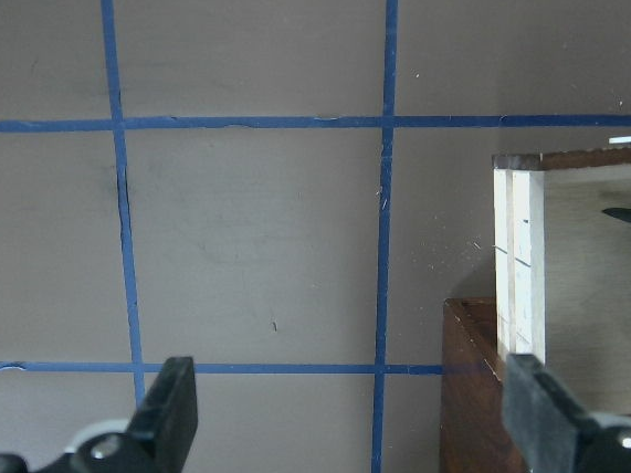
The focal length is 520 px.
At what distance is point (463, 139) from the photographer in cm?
45.3

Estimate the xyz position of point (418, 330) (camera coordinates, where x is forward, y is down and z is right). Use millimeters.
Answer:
(493, 90, 98)

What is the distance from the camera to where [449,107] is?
1.467 ft

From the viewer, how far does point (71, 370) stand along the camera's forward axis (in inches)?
19.98

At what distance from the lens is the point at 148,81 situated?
445 millimetres

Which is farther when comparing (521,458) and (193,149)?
(193,149)

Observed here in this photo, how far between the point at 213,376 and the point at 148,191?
18.9cm

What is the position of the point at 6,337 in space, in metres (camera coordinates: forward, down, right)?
(0.500, 0.099, -0.301)

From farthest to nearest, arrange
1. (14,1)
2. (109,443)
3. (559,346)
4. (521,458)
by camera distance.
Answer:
1. (14,1)
2. (559,346)
3. (521,458)
4. (109,443)

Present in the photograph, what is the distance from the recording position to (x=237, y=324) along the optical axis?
0.494 metres

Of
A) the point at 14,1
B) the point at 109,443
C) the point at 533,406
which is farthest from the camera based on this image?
the point at 14,1

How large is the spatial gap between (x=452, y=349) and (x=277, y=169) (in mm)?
223

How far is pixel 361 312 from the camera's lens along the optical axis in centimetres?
49.0

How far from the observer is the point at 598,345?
0.356 metres

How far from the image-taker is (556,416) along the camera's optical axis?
4.33 inches

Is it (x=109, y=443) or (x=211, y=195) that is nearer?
(x=109, y=443)

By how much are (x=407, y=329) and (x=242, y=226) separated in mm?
184

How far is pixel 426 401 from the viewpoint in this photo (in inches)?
20.07

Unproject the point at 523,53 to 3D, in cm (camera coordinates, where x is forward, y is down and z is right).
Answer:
(43.6, -15.5, 17.6)

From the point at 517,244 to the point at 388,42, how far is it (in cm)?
21.5

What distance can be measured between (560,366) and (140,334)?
36.6cm

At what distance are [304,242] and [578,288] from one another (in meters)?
0.228

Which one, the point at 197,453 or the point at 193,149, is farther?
the point at 197,453
